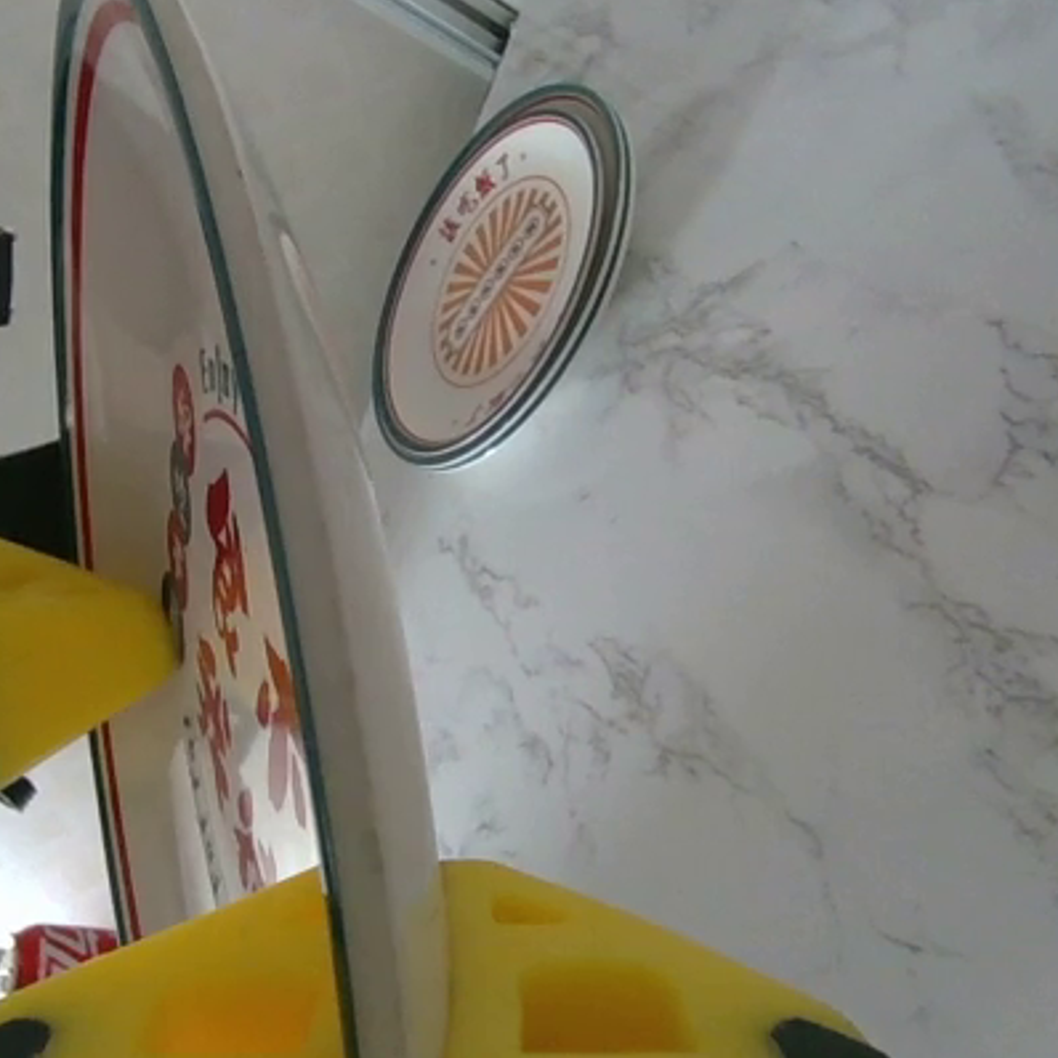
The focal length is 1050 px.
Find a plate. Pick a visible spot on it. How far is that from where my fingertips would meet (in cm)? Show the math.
Where the fingertips would meet: pixel (412, 912), depth: about 9.3 cm
Plate: pixel (509, 261), depth: about 53.6 cm
Forward = object depth - fingertip depth = 53.6 - 9.3 = 44.3 cm
Right of the fingertips: about 5.2 cm
Down from the fingertips: about -16.2 cm
Distance = sqrt(forward^2 + right^2 + down^2) = sqrt(44.3^2 + 5.2^2 + (-16.2)^2) = 47.5 cm
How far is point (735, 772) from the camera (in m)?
0.342
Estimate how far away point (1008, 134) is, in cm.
32.3
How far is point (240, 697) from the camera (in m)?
0.145
